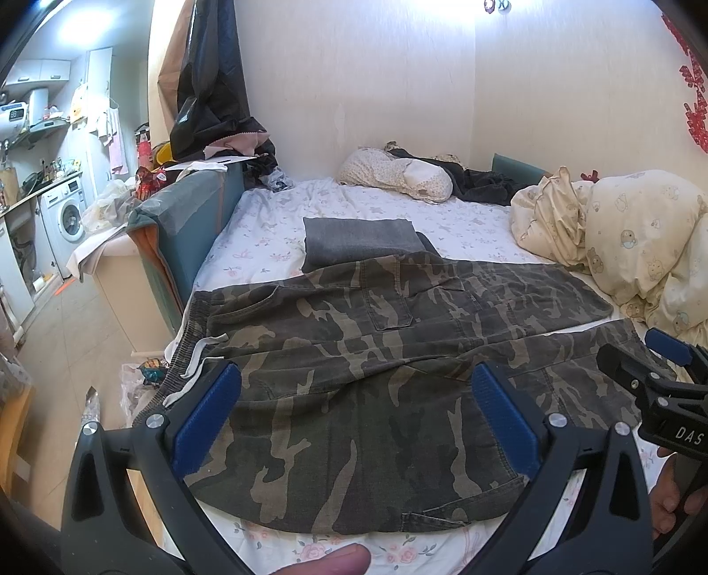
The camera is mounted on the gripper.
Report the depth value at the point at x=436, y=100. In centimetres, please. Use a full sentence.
Relative to the camera, the point at x=436, y=100 sits at a depth of 143 cm.
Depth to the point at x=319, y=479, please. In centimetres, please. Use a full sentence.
The depth of the point at x=319, y=479 is 22 cm.
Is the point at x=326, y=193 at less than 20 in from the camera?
No.
